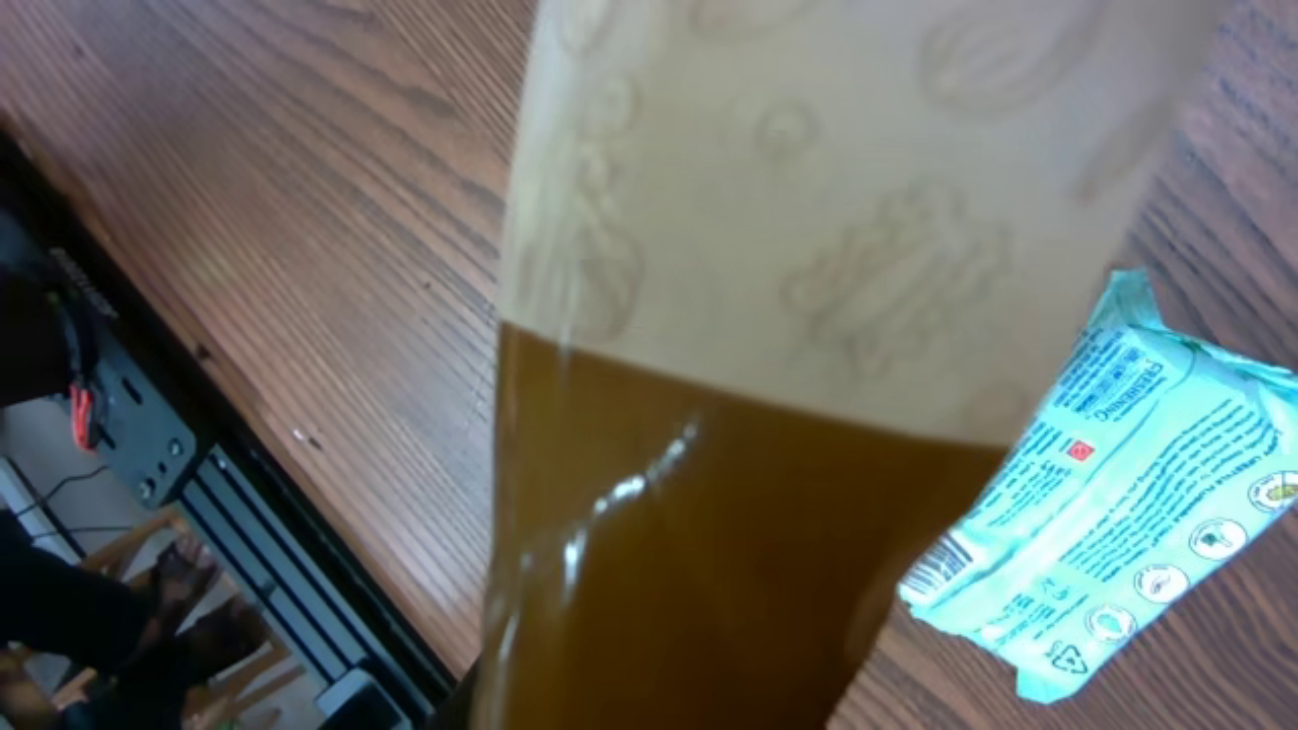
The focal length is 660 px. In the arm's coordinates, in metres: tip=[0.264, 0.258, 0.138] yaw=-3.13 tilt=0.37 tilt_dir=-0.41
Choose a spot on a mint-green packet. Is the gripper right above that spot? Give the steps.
Mint-green packet: at (1146, 477)
Where the gripper would land: (785, 358)
Error right in the picture ≈ 0.098 m
Error up in the picture ≈ -0.014 m
Picture right, in the arm's axes = (cos(yaw), sin(yaw)) = (cos(-3.13), sin(-3.13)) = (-1.000, -0.012)
Picture up, in the arm's axes = (-sin(yaw), cos(yaw)) = (0.012, -1.000)
Move = error right × picture right + error up × picture up = 0.098 × (-1.000, -0.012) + (-0.014) × (0.012, -1.000) = (-0.098, 0.013) m
Target = tip + move = (0.264, 0.258) + (-0.098, 0.013) = (0.166, 0.271) m
Length of the move = √((-0.098)² + 0.013²) = 0.099 m
Lined up (within 0.02 m)? 0.099 ≥ 0.02, so no
